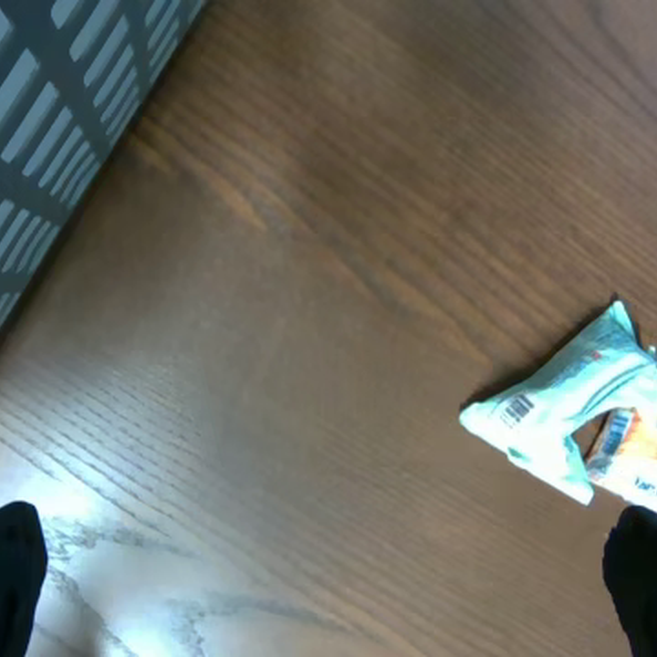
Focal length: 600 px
[request] Compared with the jaws, is the orange packet on the left or the right? Tell me briefly.
[reply] Hmm, right.
[request] How far forward of the tool tip is the orange packet, along the tool axis? Tell me briefly.
[reply] 222 mm in the pointing direction.
